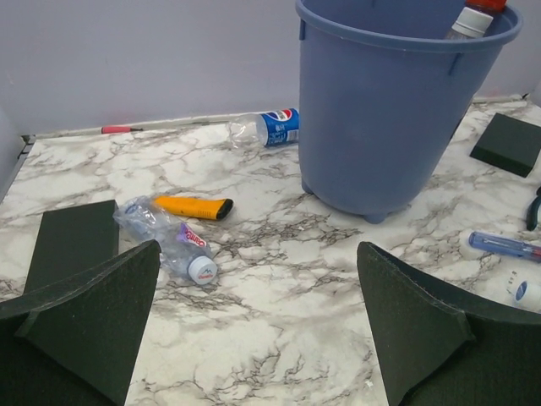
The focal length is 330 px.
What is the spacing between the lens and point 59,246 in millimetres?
433

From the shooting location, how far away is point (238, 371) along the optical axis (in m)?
0.355

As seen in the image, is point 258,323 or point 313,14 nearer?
point 313,14

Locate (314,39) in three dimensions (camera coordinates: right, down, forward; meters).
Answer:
(0.044, -0.179, 0.351)

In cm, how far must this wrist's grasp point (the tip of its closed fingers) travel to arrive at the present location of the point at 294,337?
26.9

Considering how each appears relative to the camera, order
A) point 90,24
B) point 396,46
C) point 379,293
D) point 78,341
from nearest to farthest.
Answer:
point 78,341, point 379,293, point 396,46, point 90,24

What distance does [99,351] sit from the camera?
97mm

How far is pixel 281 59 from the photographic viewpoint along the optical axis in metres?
0.666

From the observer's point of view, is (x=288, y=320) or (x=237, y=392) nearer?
(x=237, y=392)

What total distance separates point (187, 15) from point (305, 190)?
374 millimetres

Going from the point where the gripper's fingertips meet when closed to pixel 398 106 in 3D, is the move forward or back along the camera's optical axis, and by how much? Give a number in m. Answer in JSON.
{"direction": "forward", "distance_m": 0.196}

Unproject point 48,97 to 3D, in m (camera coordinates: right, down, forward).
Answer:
(-0.436, -0.212, 0.635)

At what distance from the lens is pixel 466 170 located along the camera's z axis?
600mm

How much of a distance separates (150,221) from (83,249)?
0.305 feet

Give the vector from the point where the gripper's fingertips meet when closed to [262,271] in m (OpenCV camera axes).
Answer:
(-0.008, 0.067, 0.293)

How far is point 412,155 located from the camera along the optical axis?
0.398 meters

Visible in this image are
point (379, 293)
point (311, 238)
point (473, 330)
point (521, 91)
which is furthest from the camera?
point (521, 91)

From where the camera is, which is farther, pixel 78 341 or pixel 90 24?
pixel 90 24

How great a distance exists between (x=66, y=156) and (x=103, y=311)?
2.029 ft

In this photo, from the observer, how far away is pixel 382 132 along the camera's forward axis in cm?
37.3

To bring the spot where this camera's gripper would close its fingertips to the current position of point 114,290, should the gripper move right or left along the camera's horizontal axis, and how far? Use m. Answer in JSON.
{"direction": "left", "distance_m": 0.044}

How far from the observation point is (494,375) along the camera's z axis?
6.0 centimetres

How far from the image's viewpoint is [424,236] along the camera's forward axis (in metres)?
0.491

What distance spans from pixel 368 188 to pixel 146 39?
1.568 feet

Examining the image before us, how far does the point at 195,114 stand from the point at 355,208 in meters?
0.424

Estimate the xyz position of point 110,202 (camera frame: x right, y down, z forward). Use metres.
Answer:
(-0.242, -0.007, 0.489)

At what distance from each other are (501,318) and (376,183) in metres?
0.387
